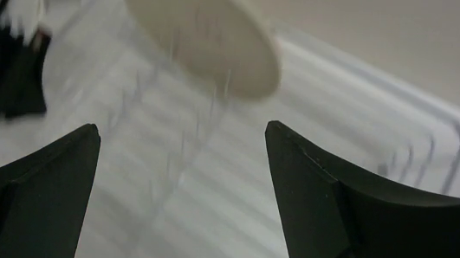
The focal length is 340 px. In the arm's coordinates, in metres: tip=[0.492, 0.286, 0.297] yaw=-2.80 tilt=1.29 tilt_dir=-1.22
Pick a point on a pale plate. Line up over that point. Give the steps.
Pale plate: pixel (201, 27)
Spot straight below the gripper: (199, 196)
Gap right in the image ≈ 0.008 m
Gap up in the image ≈ 0.155 m
Image right, in the arm's axes = (cos(yaw), sin(yaw)) = (cos(-2.80), sin(-2.80)) = (-0.942, -0.335)
Image up, in the arm's axes = (-sin(yaw), cos(yaw)) = (0.335, -0.942)
Move = gap right * image right + gap up * image up = 0.008 * (-0.942, -0.335) + 0.155 * (0.335, -0.942) = (0.044, -0.149) m
Goal = tip + move = (0.492, 0.286) + (0.044, -0.149) = (0.536, 0.137) m
Distance to move = sqrt(0.044^2 + (-0.149)^2) = 0.155 m
Lined up before the move (within 0.02 m)? 0.155 >= 0.02, so no
